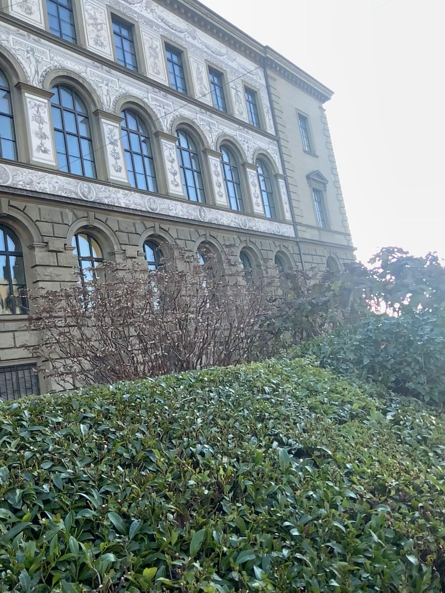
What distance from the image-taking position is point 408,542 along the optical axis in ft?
5.33

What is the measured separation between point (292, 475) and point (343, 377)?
1650mm

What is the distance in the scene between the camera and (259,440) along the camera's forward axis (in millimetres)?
2086

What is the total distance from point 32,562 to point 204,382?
1.62m

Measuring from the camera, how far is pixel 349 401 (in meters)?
2.90

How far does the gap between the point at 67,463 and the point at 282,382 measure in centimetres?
160

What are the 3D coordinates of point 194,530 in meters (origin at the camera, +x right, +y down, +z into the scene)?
(-0.08, 0.70, 1.43)

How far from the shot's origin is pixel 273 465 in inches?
74.8

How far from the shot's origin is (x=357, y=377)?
11.4ft

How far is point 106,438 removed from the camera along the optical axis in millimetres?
1849

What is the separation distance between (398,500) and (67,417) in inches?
52.3

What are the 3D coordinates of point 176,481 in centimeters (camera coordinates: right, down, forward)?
(-15, 65, 166)

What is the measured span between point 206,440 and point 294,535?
0.58 m

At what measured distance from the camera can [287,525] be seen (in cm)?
154

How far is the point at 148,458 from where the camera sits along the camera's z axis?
1765mm

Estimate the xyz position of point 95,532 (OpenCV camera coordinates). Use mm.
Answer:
(-346, 665, 1347)

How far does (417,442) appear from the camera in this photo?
2.54 meters
